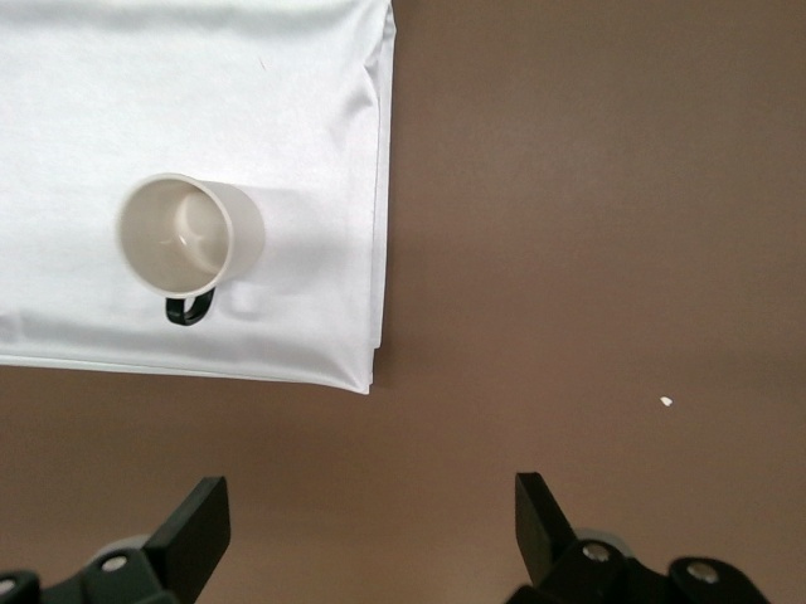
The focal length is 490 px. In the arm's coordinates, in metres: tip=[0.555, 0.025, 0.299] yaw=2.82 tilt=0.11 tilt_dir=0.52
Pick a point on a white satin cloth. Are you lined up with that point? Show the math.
White satin cloth: at (258, 95)
Spot straight below the gripper: (414, 305)
Offset right in the picture ≈ -0.133 m
Offset up in the picture ≈ 0.188 m
Picture right, in the arm's axes = (cos(yaw), sin(yaw)) = (cos(2.82), sin(2.82)) = (-0.949, 0.316)
Picture up, in the arm's axes = (-sin(yaw), cos(yaw)) = (-0.316, -0.949)
Move = offset right × picture right + offset up × picture up = -0.133 × (-0.949, 0.316) + 0.188 × (-0.316, -0.949) = (0.067, -0.220) m
Target = tip + move = (0.555, 0.025) + (0.067, -0.220) = (0.622, -0.195) m
Distance to move = √(0.067² + (-0.220)²) = 0.230 m
Lined up (within 0.02 m)? 0.230 ≥ 0.02, so no
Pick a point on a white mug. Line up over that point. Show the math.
White mug: at (192, 233)
Spot straight below the gripper: (414, 305)
Offset right in the picture ≈ -0.206 m
Offset up in the picture ≈ 0.070 m
Picture right, in the arm's axes = (cos(yaw), sin(yaw)) = (cos(2.82), sin(2.82)) = (-0.949, 0.316)
Picture up, in the arm's axes = (-sin(yaw), cos(yaw)) = (-0.316, -0.949)
Move = offset right × picture right + offset up × picture up = -0.206 × (-0.949, 0.316) + 0.070 × (-0.316, -0.949) = (0.173, -0.132) m
Target = tip + move = (0.555, 0.025) + (0.173, -0.132) = (0.728, -0.107) m
Distance to move = √(0.173² + (-0.132)²) = 0.218 m
Lined up before the move (within 0.02 m)? 0.218 ≥ 0.02, so no
